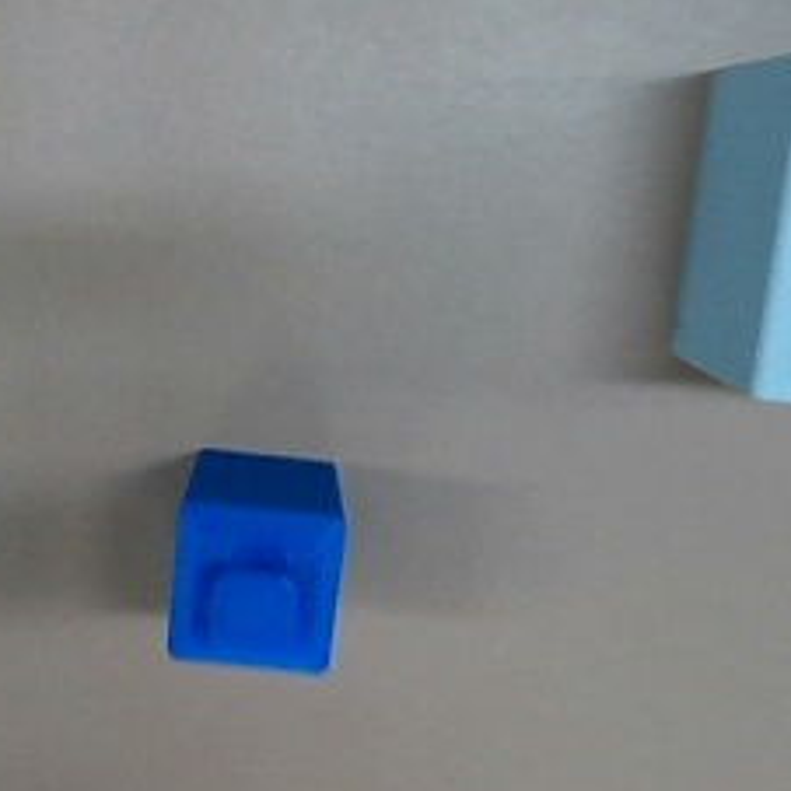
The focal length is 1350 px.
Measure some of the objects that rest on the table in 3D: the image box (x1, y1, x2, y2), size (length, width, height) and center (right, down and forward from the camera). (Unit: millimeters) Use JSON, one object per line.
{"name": "blue cube", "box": [168, 448, 346, 672], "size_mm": [49, 45, 81], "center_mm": [-40, 45, 401]}

